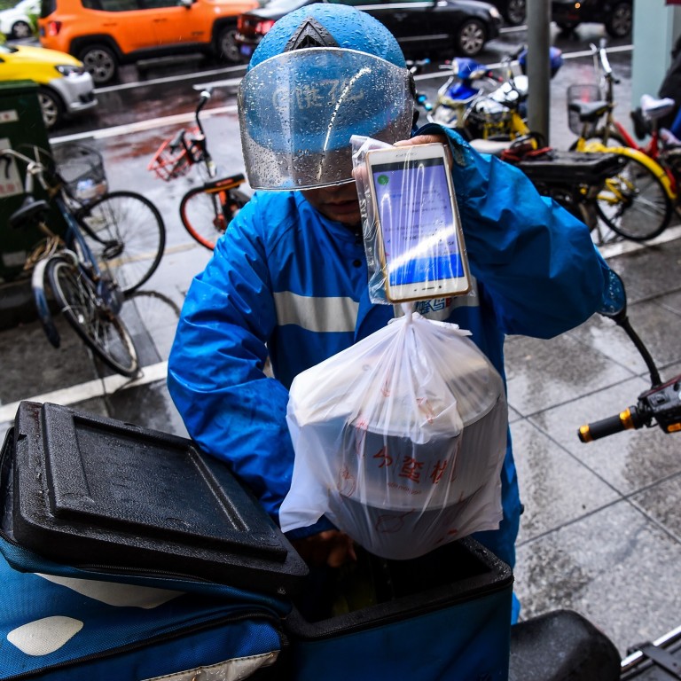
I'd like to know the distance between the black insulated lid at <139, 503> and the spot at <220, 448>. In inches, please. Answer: 9 inches
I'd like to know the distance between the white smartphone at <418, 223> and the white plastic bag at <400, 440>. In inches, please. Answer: 10 inches
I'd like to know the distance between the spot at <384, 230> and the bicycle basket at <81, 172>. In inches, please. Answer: 135 inches
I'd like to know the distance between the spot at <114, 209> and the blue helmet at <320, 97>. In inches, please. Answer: 133 inches
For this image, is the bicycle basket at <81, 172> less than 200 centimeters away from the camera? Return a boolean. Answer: false
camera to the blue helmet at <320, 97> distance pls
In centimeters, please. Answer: 144 centimeters
